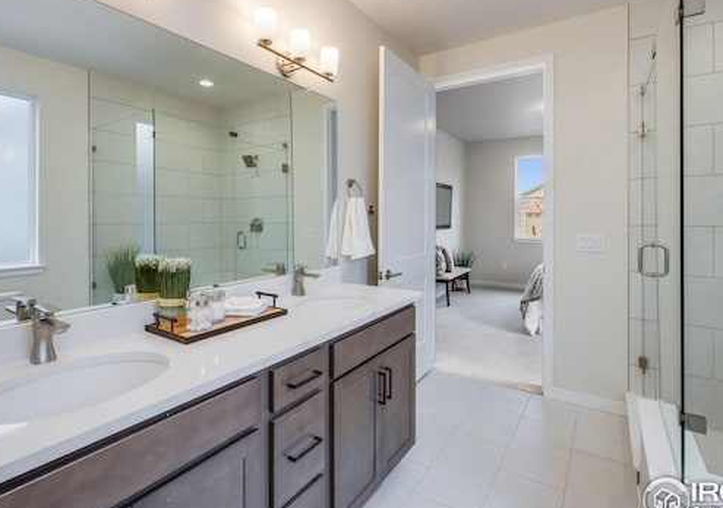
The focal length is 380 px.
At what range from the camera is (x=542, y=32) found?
2.57 m

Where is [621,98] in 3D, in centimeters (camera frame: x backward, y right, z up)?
(-236, 163, 98)

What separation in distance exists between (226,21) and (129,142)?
2.31 ft

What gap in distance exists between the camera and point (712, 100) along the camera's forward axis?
1.65 m

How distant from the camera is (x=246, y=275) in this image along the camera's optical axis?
5.65ft

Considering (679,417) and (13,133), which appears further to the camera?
(679,417)

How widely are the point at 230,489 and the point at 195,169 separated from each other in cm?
112

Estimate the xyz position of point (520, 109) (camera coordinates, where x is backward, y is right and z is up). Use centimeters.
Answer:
(-483, 205, 189)

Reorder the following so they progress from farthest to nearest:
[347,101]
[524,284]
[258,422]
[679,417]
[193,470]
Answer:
[524,284] > [347,101] > [679,417] > [258,422] > [193,470]

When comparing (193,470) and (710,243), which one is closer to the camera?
(193,470)

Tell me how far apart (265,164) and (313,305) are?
28.2 inches

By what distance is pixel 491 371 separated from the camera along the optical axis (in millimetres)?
3087

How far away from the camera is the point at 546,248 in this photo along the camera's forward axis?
2.67 meters

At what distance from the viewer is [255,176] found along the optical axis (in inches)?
68.7

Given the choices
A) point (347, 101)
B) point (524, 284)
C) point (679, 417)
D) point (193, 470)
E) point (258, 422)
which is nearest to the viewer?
point (193, 470)

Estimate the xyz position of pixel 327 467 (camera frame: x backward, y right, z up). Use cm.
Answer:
(-130, -12, -72)

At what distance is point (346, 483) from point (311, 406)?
40 centimetres

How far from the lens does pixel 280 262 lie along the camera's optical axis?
6.23ft

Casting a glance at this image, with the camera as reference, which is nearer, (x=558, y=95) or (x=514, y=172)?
(x=558, y=95)

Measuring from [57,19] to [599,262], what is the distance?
2939mm

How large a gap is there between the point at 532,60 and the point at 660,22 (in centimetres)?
72

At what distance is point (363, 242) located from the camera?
2.32 m

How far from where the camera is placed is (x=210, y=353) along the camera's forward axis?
1061 mm
